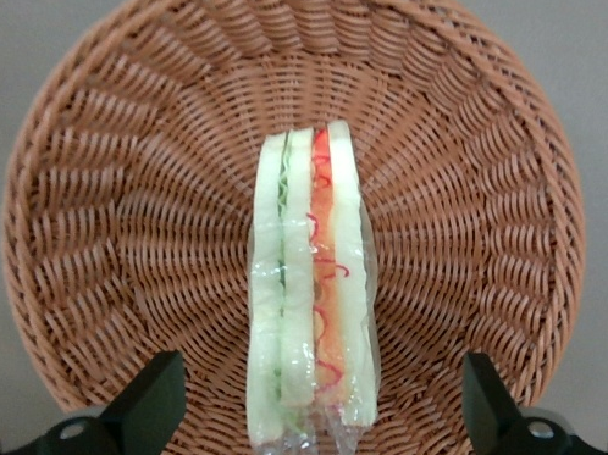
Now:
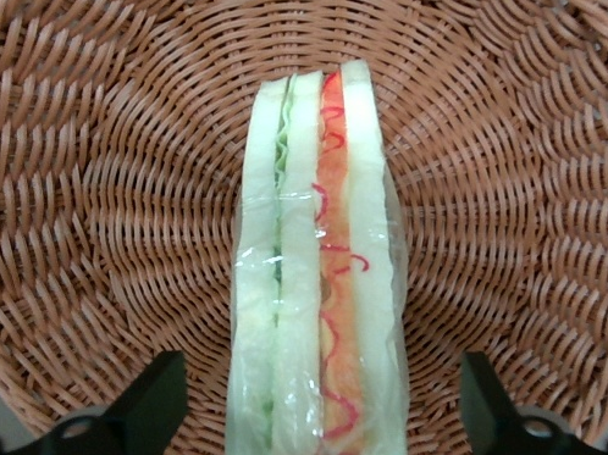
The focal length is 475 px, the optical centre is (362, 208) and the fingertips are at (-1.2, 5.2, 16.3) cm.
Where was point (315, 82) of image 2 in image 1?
[308, 136]
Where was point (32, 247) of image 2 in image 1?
[76, 266]
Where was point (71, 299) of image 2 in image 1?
[104, 310]
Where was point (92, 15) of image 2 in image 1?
[135, 84]
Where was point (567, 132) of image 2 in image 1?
[500, 174]
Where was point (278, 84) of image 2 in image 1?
[279, 138]
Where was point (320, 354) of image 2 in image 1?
[314, 336]
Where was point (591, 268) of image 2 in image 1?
[522, 279]
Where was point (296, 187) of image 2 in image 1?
[294, 216]
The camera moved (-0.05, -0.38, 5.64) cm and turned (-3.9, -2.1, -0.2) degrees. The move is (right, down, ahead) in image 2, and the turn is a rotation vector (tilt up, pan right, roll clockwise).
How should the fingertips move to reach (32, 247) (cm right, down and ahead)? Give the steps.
Match in image 1: (76, 266)
Lens distortion: small
With the camera's turn undone = (76, 266) rotated by (3.9, 2.1, 0.2) degrees = (101, 232)
Shift in x = 101 - 32 = 69 px
Pixels from centre = 101 - 362 = -261 px
Depth = (focal length × move right - pixels from centre × move ahead) / shift = (475 × (-0.05) - (-261) × 5.64) / 69 = (-23.75 - (-1472.04)) / 69 = 1448.29 / 69 = 21.0 cm
Right of the camera = (x - centre x) × depth / focal length = (32 - 362) × 21.0 / 475 = -14.6 cm
Down from the camera = (y - centre y) × depth / focal length = (247 - 208) × 21.0 / 475 = 1.7 cm
From the fingertips = (right, down, depth) - fingertips = (-14.6, 1.7, 21.0) - (-1.2, 5.2, 16.3) = (-13.4, -3.5, 4.7) cm
Between the fingers? no
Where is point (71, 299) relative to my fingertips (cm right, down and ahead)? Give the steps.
Match in image 1: (104, 310)
Lens distortion: small
With the camera's turn undone = (104, 310) rotated by (3.9, 2.1, 0.2) degrees = (129, 274)
Shift in x = 129 - 71 = 58 px
Pixels from centre = 129 - 362 = -233 px
Depth = (focal length × move right - pixels from centre × move ahead) / shift = (475 × (-0.05) - (-233) × 5.64) / 58 = (-23.75 - (-1314.12)) / 58 = 1290.37 / 58 = 22.2 cm
Right of the camera = (x - centre x) × depth / focal length = (71 - 362) × 22.2 / 475 = -13.6 cm
Down from the camera = (y - centre y) × depth / focal length = (299 - 208) × 22.2 / 475 = 4.3 cm
From the fingertips = (right, down, depth) - fingertips = (-13.6, 4.3, 22.2) - (-1.2, 5.2, 16.3) = (-12.4, -0.9, 5.9) cm
Between the fingers? no
